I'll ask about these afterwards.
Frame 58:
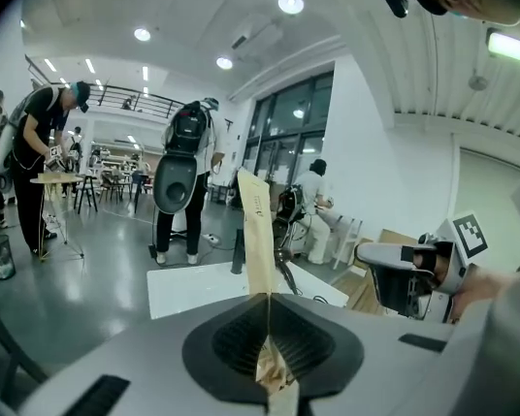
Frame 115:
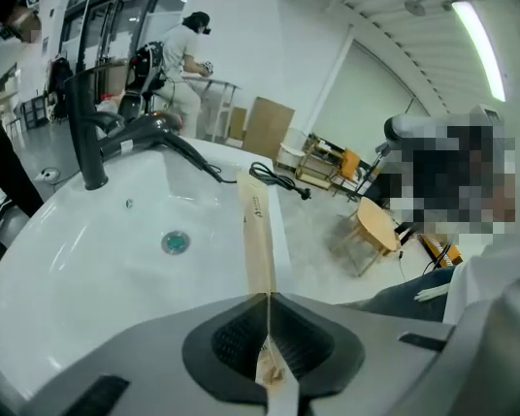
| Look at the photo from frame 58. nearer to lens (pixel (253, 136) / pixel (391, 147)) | pixel (391, 147) |
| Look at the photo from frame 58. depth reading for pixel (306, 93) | 371 cm |
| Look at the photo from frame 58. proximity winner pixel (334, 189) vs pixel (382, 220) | pixel (382, 220) |
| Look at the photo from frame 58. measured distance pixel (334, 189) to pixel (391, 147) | 125 cm |
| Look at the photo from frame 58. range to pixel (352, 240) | 186 cm |
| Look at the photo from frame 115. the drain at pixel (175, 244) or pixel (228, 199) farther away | pixel (228, 199) |
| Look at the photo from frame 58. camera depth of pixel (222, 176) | 609 cm |
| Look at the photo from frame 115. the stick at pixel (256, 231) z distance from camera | 13 cm |
